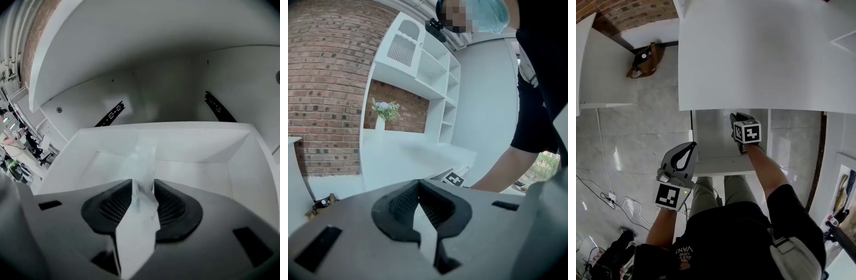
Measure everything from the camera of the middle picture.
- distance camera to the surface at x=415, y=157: 42.9 cm.
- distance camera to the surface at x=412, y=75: 48.9 cm.
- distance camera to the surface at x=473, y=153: 81.8 cm.
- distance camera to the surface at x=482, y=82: 104.9 cm.
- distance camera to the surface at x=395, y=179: 22.0 cm.
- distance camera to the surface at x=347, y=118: 49.2 cm.
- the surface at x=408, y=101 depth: 86.7 cm.
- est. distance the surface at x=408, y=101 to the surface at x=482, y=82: 120.6 cm.
